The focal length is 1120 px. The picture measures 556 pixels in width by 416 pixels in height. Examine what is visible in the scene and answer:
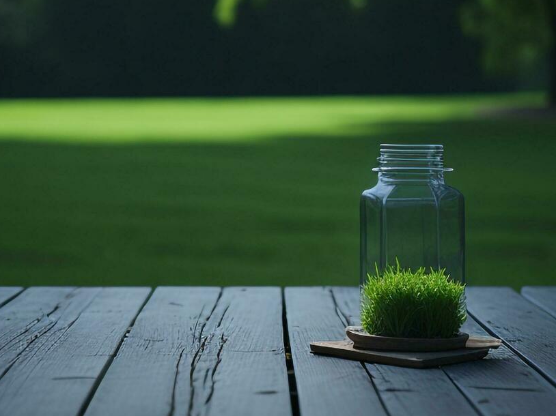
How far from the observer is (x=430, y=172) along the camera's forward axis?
2474 millimetres

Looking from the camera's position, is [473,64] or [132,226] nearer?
[132,226]

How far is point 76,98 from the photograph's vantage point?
41.1m

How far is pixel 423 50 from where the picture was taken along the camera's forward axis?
1666 inches

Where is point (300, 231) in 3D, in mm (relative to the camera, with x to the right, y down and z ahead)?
(163, 173, 8300)

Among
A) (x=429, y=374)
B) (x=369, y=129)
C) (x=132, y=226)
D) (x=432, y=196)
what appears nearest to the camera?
(x=429, y=374)

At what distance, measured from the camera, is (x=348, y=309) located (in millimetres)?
2982

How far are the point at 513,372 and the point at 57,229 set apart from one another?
6.56 metres

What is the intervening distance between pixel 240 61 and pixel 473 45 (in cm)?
884

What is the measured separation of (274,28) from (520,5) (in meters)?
22.5

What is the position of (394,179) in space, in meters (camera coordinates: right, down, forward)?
(0.26, -0.06, 2.51)

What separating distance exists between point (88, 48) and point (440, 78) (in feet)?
43.6

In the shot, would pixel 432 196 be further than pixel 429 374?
Yes

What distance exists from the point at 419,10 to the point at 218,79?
7.96 m

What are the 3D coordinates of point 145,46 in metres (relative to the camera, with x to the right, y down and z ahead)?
(-4.90, -6.02, 41.38)

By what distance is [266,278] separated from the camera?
6.34m

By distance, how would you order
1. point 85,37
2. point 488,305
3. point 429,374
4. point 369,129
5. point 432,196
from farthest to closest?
point 85,37 → point 369,129 → point 488,305 → point 432,196 → point 429,374

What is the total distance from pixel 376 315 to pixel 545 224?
657 cm

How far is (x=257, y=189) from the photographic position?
10932 mm

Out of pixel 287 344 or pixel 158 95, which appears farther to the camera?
pixel 158 95

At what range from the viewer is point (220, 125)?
20.9 meters

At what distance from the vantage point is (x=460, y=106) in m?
28.7

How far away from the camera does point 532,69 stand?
4320cm
